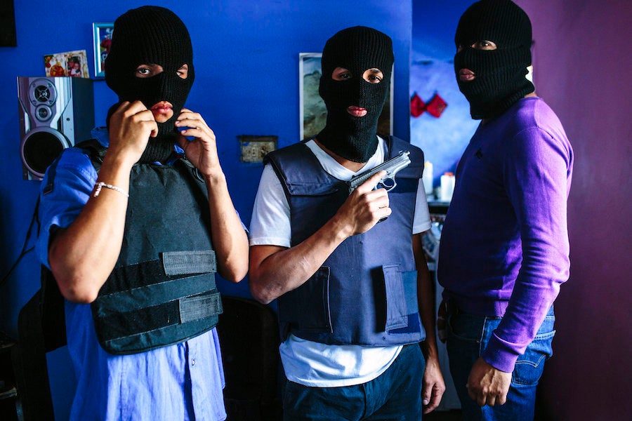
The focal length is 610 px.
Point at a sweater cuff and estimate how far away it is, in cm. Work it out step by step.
Location: (501, 354)
Endpoints: (489, 342), (513, 366)
Apparent size = sqrt((513 - 489)**2 + (366 - 342)**2) = 34 px
Actual size ~ 7.8 cm
Depth = focal length * actual size / apparent size = 610 * 7.8 / 34 = 139.9 cm
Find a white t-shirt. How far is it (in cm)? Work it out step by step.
Location: (279, 234)
Endpoints: (306, 144), (338, 386)
Apparent size = sqrt((338 - 306)**2 + (386 - 144)**2) = 244 px
Actual size ~ 58.8 cm
Depth = focal length * actual size / apparent size = 610 * 58.8 / 244 = 147.0 cm
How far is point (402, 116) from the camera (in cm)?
206.9
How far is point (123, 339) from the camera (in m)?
1.267
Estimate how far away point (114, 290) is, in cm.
128.1
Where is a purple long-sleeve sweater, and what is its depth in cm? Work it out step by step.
Location: (510, 225)
Endpoints: (495, 366), (522, 99)
Apparent size = sqrt((522 - 495)**2 + (366 - 99)**2) = 268 px
Actual size ~ 63.7 cm
Depth = focal length * actual size / apparent size = 610 * 63.7 / 268 = 145.0 cm
